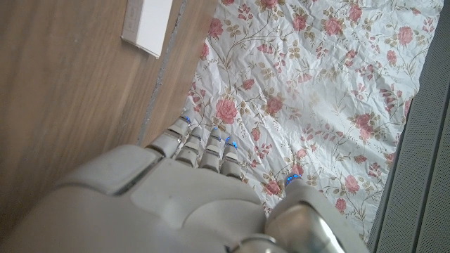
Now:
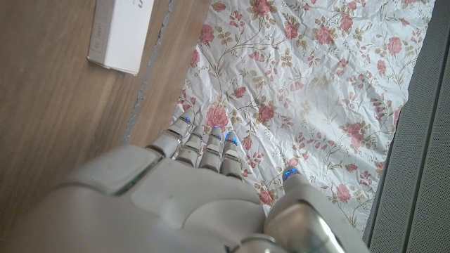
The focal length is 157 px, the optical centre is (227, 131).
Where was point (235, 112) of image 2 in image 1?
[244, 103]
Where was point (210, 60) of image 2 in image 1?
[219, 53]
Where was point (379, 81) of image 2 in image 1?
[389, 72]
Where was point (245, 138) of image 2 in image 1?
[253, 129]
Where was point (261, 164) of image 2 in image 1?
[270, 154]
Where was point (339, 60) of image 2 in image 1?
[347, 50]
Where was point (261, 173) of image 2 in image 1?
[269, 163]
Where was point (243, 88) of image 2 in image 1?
[252, 80]
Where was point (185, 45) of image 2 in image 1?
[196, 38]
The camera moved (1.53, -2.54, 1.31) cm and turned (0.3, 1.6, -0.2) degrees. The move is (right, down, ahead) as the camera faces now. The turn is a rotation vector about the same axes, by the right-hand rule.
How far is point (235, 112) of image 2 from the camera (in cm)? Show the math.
Same point in image 1: (244, 103)
Lens distortion: small
Corrected for the turn = (244, 103) rotated by (-0.3, -1.6, 0.2) degrees = (240, 104)
Disparity in y = 104 - 112 = -8 px, too small to triangulate
Depth by eye ≈ 54.9 cm
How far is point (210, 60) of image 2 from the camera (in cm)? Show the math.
Same point in image 1: (219, 53)
Lens distortion: small, but non-square pixels can throw off triangulation
Depth by eye ≈ 53.5 cm
